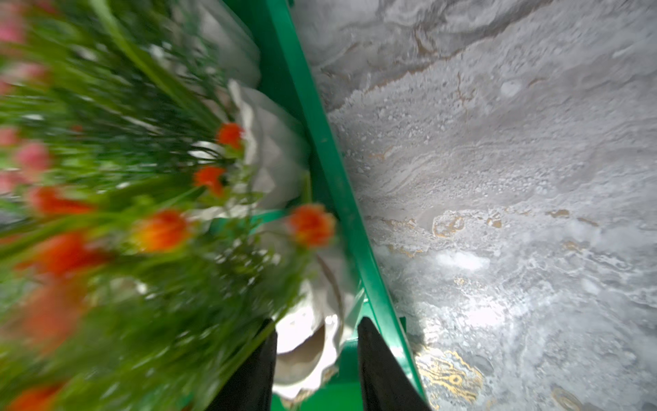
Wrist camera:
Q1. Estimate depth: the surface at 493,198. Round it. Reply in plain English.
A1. The z-distance from the camera to the surface at 493,198 is 6 inches.

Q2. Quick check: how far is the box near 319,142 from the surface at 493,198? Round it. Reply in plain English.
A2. Measured point to point, the box near 319,142 and the surface at 493,198 are 5 inches apart.

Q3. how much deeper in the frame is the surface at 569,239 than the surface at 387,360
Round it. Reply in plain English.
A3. The camera's distance to the surface at 569,239 is greater than its distance to the surface at 387,360 by 3 inches.

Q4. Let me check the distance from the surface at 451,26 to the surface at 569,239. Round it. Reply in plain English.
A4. Between the surface at 451,26 and the surface at 569,239, the distance is 6 inches.

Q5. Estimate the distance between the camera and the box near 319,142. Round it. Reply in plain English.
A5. Looking through the camera, the box near 319,142 is about 5 inches away.

